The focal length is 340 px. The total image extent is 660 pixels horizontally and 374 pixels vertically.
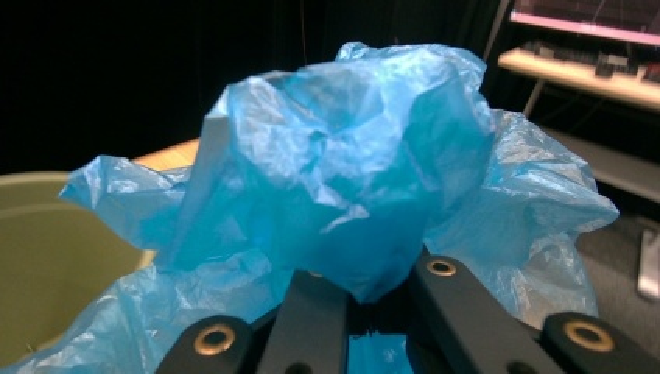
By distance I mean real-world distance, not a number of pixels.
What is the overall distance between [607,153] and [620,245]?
45.6 centimetres

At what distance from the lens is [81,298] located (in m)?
0.345

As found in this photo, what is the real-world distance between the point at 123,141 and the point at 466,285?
1556 mm

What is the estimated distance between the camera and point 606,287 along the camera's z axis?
4.631ft

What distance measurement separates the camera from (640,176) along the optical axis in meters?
1.604

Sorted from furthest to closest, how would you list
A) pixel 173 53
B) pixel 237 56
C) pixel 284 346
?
pixel 237 56 → pixel 173 53 → pixel 284 346

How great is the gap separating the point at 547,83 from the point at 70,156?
83.76 inches

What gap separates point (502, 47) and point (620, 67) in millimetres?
647

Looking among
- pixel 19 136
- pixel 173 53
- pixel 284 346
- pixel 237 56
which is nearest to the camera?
pixel 284 346

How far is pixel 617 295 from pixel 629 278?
0.525 feet

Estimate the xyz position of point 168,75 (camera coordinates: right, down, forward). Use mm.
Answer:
(-663, -459, 1392)

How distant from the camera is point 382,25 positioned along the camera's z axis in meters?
1.526

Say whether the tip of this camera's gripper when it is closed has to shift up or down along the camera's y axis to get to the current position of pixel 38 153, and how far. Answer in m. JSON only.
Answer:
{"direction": "up", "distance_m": 0.118}

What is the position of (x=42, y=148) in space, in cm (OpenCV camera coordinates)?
(-97.2, -12.8, 113.9)

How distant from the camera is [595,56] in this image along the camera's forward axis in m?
1.340

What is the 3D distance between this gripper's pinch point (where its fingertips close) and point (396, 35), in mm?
1645

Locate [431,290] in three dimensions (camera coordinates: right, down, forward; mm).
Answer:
(20, 21, 67)

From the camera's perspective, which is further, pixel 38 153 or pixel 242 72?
pixel 242 72

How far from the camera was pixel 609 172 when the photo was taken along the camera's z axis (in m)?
1.642

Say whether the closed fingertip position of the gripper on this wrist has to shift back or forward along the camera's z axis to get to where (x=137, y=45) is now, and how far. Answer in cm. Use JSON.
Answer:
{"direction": "forward", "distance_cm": 114.8}

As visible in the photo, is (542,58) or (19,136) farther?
(542,58)

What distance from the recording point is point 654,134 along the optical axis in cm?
156.9

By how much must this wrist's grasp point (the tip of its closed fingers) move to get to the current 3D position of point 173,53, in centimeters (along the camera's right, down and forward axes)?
(-64.4, -54.8, 125.9)

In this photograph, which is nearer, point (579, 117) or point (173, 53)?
point (173, 53)

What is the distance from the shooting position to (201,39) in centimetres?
143.2

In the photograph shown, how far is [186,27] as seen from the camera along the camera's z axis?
1.364 meters

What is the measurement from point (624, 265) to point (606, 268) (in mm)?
105
